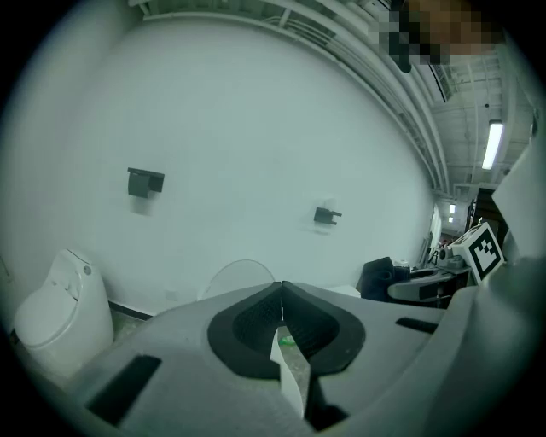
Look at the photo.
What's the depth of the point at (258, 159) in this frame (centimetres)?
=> 71.1 centimetres, roughly.
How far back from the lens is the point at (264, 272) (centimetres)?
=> About 51.2 centimetres.
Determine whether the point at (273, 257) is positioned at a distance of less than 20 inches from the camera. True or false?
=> false
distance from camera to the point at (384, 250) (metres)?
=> About 1.352 metres.
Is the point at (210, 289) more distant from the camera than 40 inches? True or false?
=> false
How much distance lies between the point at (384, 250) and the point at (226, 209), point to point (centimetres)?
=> ~183.7 centimetres
